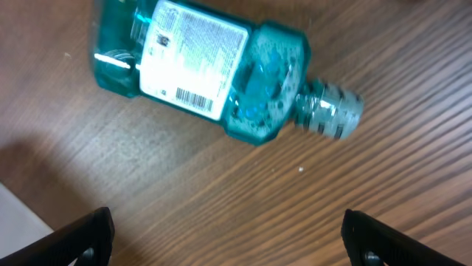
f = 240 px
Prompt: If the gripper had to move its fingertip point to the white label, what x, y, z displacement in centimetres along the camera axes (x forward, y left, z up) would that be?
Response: 4.2, 2.2, 8.6

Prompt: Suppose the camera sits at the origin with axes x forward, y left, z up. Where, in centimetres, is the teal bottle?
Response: 13.9, 0.9, 3.8

